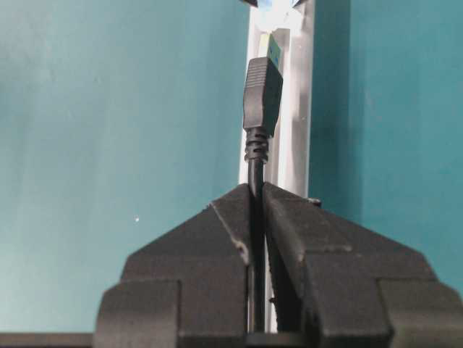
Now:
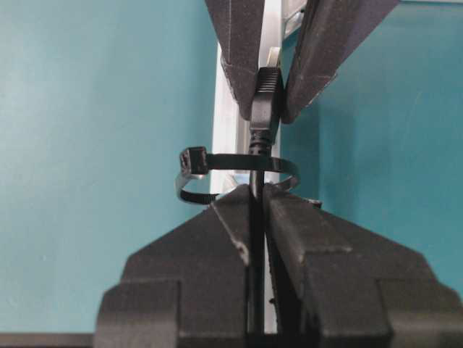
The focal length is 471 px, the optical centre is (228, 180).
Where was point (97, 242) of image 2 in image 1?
[145, 67]
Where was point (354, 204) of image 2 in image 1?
[380, 31]
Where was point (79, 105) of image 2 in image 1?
out of view
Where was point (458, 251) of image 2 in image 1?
out of view
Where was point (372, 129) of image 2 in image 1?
out of view
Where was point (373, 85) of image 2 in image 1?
out of view
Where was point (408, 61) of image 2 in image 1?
out of view
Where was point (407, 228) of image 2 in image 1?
[430, 52]
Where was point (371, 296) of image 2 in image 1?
on the gripper
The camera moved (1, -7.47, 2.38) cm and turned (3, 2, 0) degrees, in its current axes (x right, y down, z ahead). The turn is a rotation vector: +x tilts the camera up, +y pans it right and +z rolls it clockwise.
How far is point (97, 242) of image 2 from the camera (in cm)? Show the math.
In image 1: (145, 67)
Lens distortion: small
Without the rotation = (145, 67) rotated by (-3, -2, 0) degrees = (129, 92)
Parallax in y = 92 − 242 = -150 px
Pixels from centre = 92 − 180 = -88 px
Depth = (focal length × move down − pixels from centre × move ahead) / parallax = (471 × (-7.47) − (-88) × 2.38) / (-150) = (-3518.37 − (-209.44)) / (-150) = -3308.93 / (-150) = 22.1 cm
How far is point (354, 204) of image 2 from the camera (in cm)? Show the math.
In image 1: (380, 31)
Lens distortion: small
Without the rotation = (380, 31) rotated by (-3, -2, 0) degrees = (360, 59)
Parallax in y = 59 − 204 = -145 px
Pixels from centre = 59 − 180 = -121 px
Depth = (focal length × move down − pixels from centre × move ahead) / parallax = (471 × (-7.47) − (-121) × 2.38) / (-145) = (-3518.37 − (-287.98)) / (-145) = -3230.39 / (-145) = 22.3 cm
